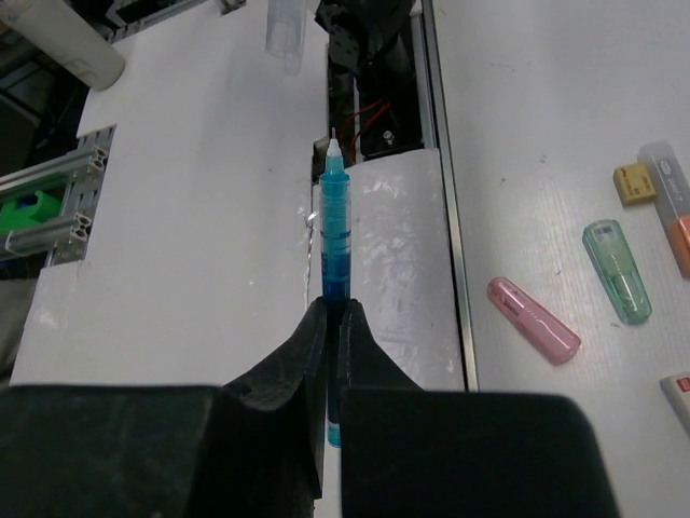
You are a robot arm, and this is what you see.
<question>Does point <479, 113> appear deeper in the image than point <632, 469>? (Y/N)</question>
<answer>Y</answer>
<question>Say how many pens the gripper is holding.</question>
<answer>Just one pen.</answer>
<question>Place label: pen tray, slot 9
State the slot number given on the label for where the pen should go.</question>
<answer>The pen should go in slot 9.</answer>
<question>what depth is the spot located at <535, 321> at
Answer in centimetres.</question>
<answer>Around 34.0 cm</answer>
<question>Who's closer to the camera, point <543, 212> or the blue pen located at <334, 220>?</question>
<answer>The blue pen located at <334, 220></answer>
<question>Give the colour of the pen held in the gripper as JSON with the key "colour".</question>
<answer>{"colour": "blue"}</answer>
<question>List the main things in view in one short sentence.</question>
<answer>A gripper holding a pen, a pink stick-shaped object, a green translucent case, a small tan block, a grey and orange object, and some red wires are in view.</answer>
